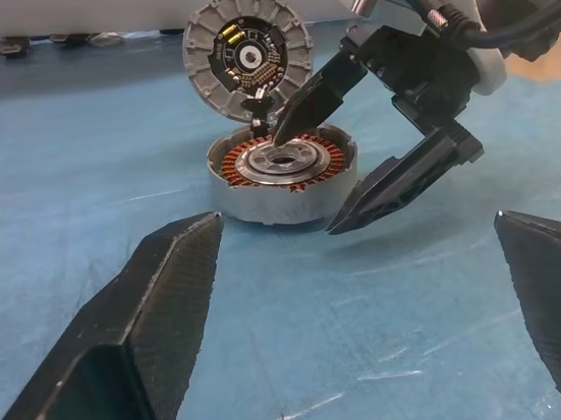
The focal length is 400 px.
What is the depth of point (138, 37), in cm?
60.8
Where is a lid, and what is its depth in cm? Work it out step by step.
Location: (246, 44)
Edge pixels: (198, 92), (300, 20)
Apparent size = √((300 - 198)² + (92 - 20)²) = 125 px
Physical size ≈ 8.7 cm
Depth = focal length × physical size / apparent size = 400 × 8.7 / 125 = 27.8 cm
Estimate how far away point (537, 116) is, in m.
0.360
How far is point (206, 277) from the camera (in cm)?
9.2
